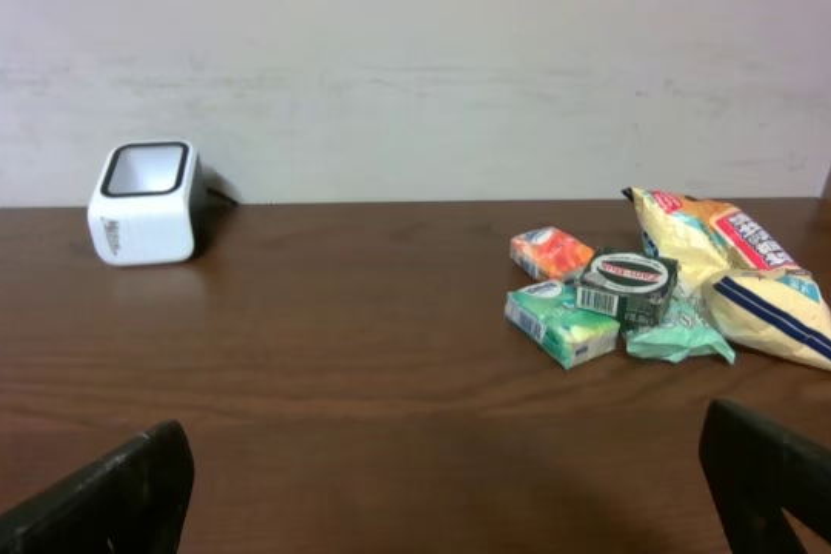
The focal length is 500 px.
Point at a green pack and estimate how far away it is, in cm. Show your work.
Pixel: (573, 331)
Edge pixels: (526, 288), (601, 353)
Size in the image = sqrt((601 - 526)^2 + (353 - 288)^2) = 99 px
Real size: about 7.4 cm
Distance = focal length * real size / size in the image = 500 * 7.4 / 99 = 37.4 cm
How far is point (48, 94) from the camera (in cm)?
51.6
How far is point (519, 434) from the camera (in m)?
0.310
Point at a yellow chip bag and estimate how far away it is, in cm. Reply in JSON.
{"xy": [768, 308], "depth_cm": 34.0}
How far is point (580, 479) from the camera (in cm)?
28.2
